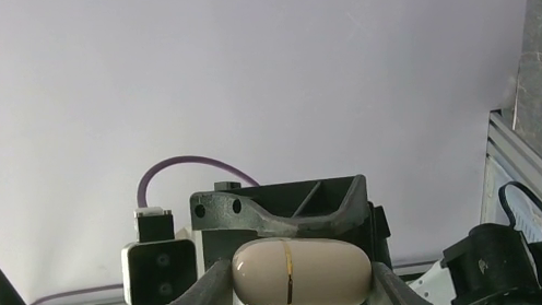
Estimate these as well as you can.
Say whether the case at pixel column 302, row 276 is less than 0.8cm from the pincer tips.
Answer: no
